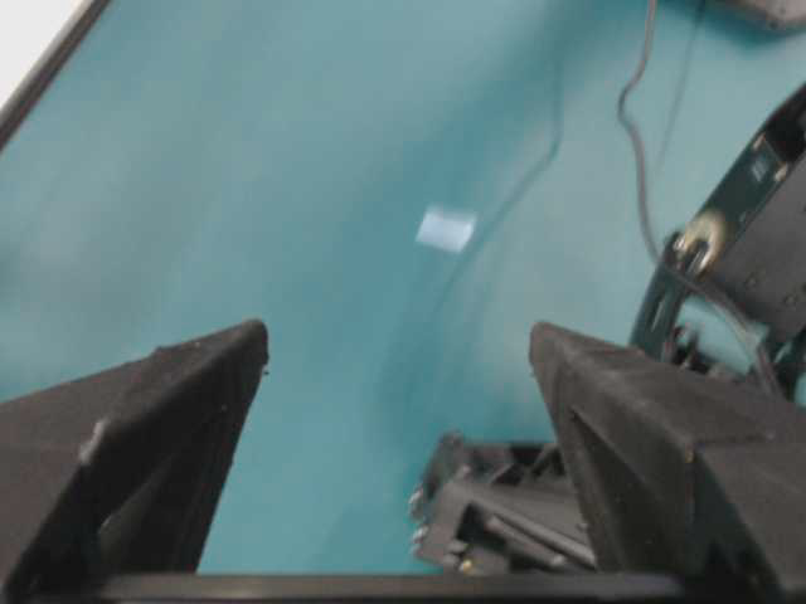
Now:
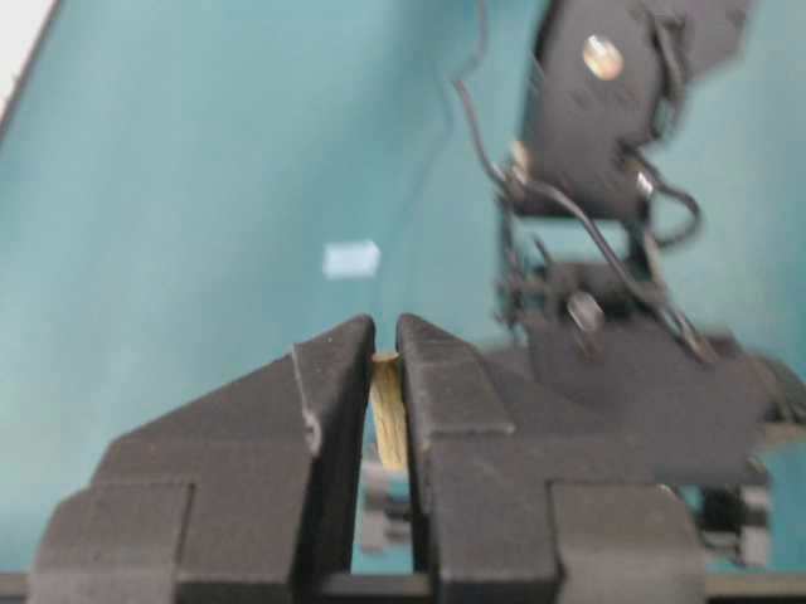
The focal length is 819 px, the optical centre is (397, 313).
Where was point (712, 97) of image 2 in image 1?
out of view
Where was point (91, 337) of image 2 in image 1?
[176, 231]
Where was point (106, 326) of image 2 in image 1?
[193, 225]
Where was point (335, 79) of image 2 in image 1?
[484, 49]
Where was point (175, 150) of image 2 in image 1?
[308, 62]
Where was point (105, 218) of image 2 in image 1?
[219, 108]
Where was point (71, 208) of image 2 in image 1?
[188, 84]
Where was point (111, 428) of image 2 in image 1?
[173, 332]
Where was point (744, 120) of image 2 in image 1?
out of view
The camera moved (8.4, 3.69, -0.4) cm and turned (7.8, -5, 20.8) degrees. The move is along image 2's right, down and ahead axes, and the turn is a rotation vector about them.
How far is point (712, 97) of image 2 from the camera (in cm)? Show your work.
Same point in image 1: out of view, so can't triangulate
Estimated depth: about 49.7 cm
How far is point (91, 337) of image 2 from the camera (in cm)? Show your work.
Same point in image 1: (176, 231)
Lens distortion: small
Without the rotation = (176, 231) rotated by (-7.8, 5, -20.8) degrees = (255, 411)
Disparity in x = 255 - 91 = 164 px
Pixels from centre = 255 - 397 = -142 px
Depth = (focal length * move right - pixels from centre * move ahead) / disparity = (819 * 8.4 - (-142) * (-0.4)) / 164 = (6879.6 - 56.8) / 164 = 6822.8 / 164 = 41.6 cm
